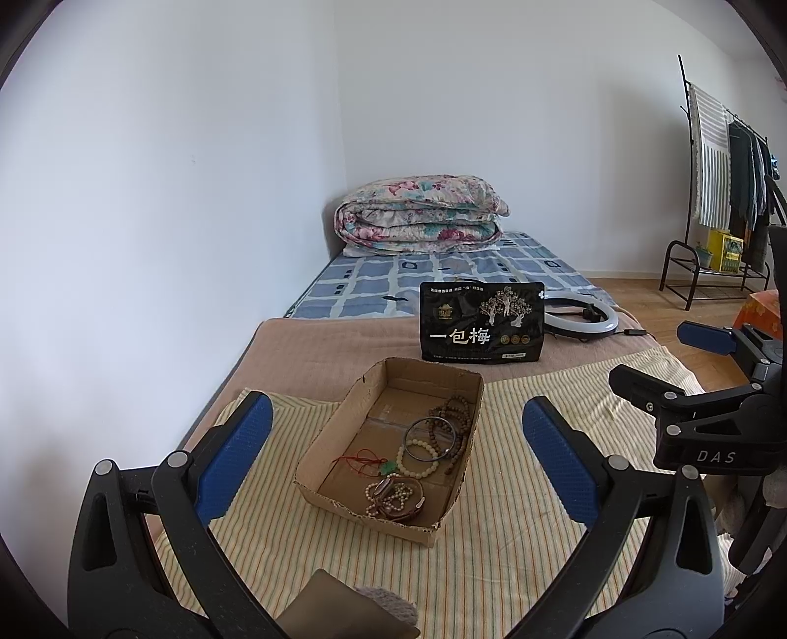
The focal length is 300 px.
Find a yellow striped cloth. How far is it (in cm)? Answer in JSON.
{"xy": [509, 536], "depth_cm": 24.9}
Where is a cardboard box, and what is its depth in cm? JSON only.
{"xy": [397, 391], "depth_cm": 48.9}
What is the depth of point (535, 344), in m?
0.522
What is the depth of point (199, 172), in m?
0.444
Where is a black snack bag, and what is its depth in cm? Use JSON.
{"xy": [476, 322], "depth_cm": 54.3}
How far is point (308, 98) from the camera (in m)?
0.953
